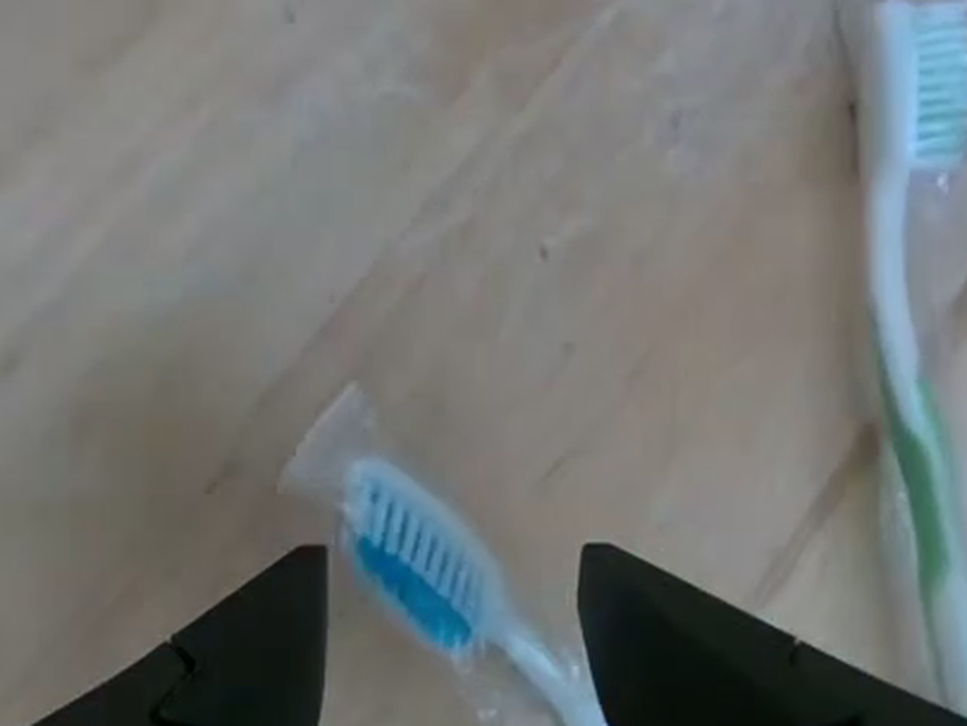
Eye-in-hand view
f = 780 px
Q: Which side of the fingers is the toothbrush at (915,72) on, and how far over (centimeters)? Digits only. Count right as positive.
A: +8.4
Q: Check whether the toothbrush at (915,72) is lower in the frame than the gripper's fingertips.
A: no
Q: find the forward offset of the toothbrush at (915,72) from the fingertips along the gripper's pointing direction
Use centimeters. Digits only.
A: 5.2
